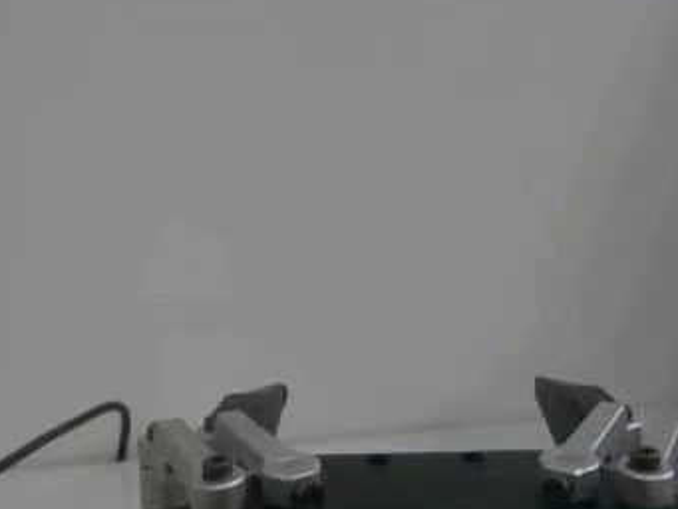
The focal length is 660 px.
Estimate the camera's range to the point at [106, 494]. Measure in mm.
Roughly 493 millimetres from the viewpoint.
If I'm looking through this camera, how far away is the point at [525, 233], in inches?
Around 22.2 inches.
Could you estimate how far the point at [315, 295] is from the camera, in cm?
Looks like 55.9 centimetres.
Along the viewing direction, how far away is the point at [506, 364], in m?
About 0.571 metres.
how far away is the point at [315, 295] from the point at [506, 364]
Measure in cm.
Roughly 18.0 centimetres.
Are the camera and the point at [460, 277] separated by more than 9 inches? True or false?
true
